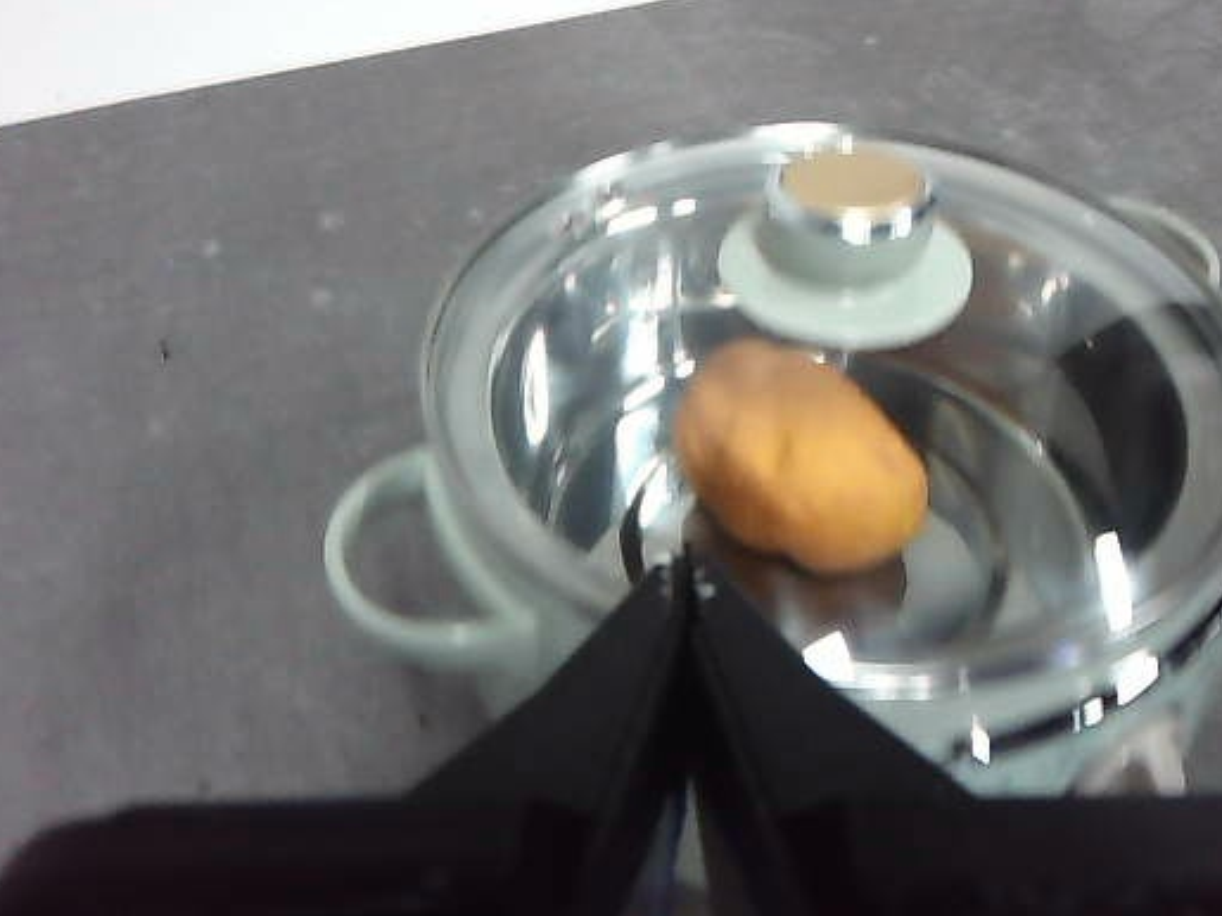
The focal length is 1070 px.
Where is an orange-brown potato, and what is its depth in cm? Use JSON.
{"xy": [803, 452], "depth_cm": 30.8}
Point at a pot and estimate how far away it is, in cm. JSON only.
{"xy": [1023, 492], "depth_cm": 39.5}
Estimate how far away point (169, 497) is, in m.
0.481
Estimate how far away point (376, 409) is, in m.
0.521
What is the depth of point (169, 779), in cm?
37.9
